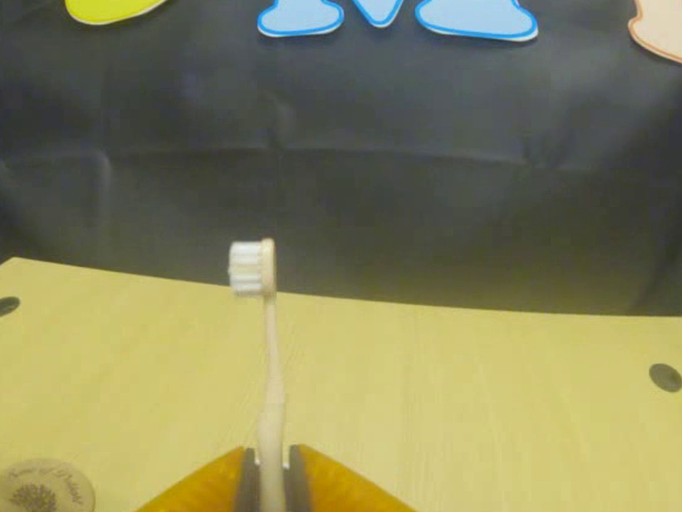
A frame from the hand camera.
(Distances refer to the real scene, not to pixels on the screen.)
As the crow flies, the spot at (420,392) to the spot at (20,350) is 17.5 in.
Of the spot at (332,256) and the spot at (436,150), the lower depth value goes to the spot at (436,150).
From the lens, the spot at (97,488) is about 8.0 in away.
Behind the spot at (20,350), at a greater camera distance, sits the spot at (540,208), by 4.7 in.
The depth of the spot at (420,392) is 13.4 in.
